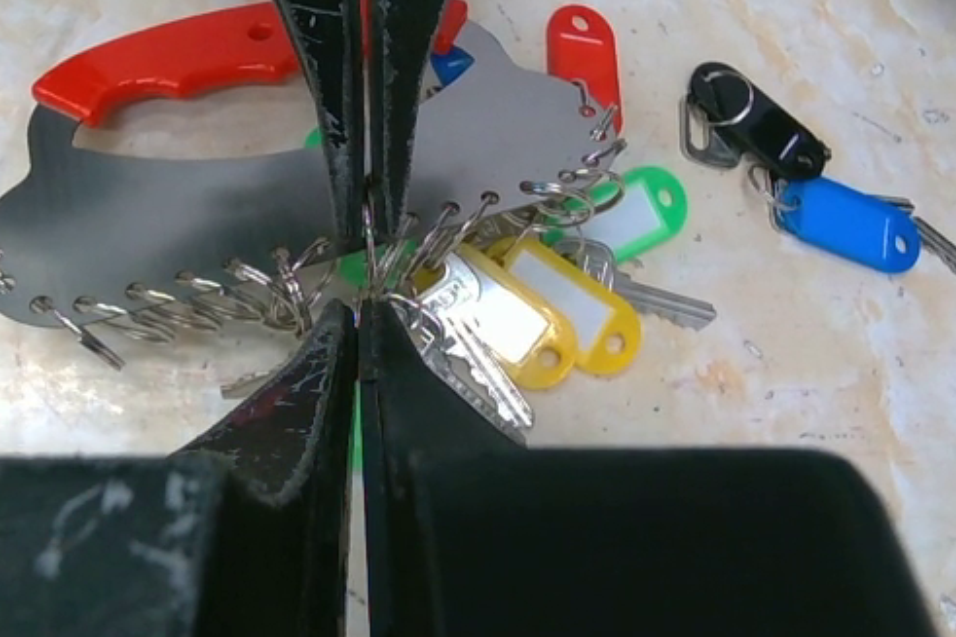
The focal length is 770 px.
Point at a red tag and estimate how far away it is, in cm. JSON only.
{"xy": [581, 55], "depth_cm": 22.7}
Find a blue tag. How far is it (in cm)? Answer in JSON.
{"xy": [842, 224], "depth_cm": 23.0}
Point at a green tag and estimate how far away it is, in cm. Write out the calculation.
Location: (643, 211)
Edges: (621, 188), (653, 248)
Size in the image = √((653 − 621)² + (248 − 188)²) = 68 px
True size ≈ 1.9 cm
Depth = focal length × true size ÷ size in the image = 770 × 1.9 ÷ 68 = 21.5 cm
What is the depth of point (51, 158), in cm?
17.2
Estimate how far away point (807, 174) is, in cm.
23.1
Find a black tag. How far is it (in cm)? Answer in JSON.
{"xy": [750, 123], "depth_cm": 23.1}
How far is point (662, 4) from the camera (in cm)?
24.8
